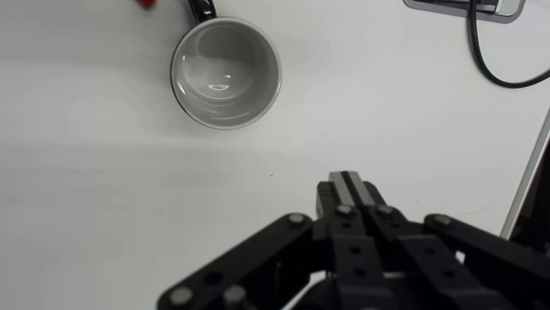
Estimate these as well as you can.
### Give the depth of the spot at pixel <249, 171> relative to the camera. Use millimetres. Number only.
387

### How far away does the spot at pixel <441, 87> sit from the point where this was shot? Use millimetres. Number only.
404

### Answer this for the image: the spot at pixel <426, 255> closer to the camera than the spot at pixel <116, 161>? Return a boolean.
true

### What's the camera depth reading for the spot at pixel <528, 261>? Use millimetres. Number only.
102

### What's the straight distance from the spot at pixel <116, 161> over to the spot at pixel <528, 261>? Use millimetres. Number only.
349

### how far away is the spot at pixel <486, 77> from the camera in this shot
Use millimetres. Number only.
413

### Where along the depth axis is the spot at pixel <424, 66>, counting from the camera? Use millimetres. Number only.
388

